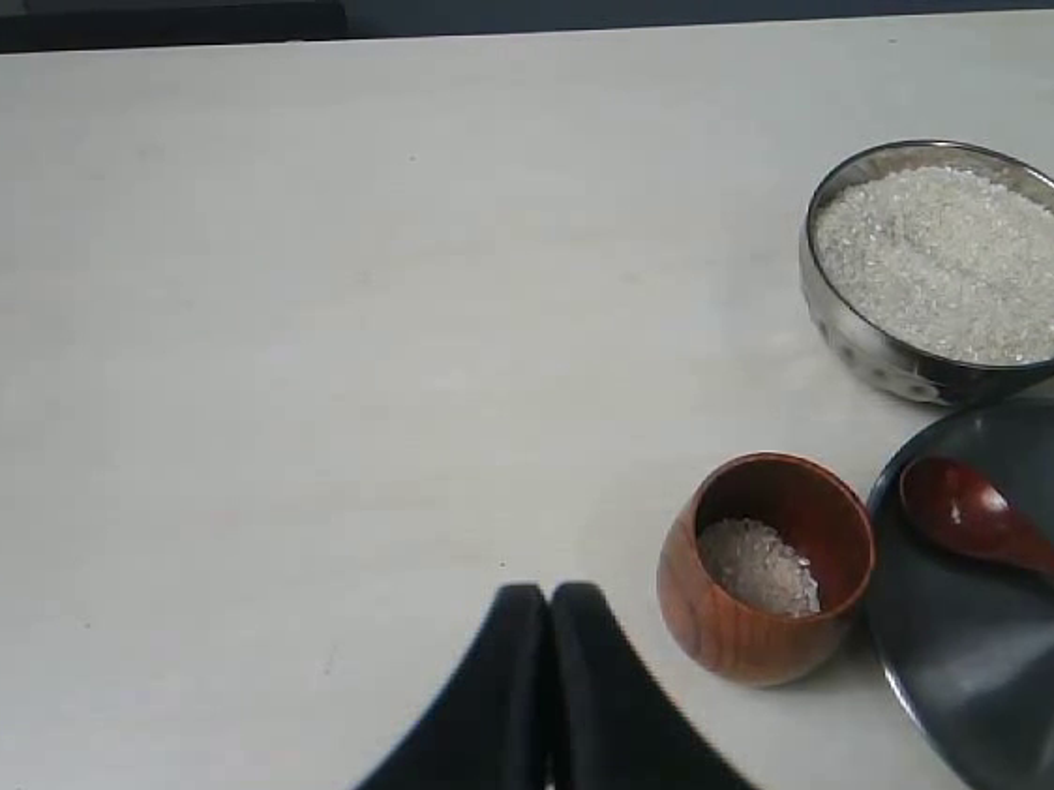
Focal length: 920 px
what depth is the steel bowl near <884, 361> at
Options: 0.407m | 2.205m | 1.255m | 0.715m
0.407m
How far back from the lens is the spoon?
Options: 0.829m | 3.351m | 0.412m | 1.667m
0.412m
Can you estimate how wide the brown wooden cup actually is?
Options: 0.113m | 0.070m
0.070m
Find the distance between the brown wooden cup and the camera.
Options: 0.617m | 1.164m | 0.327m | 0.173m
0.327m
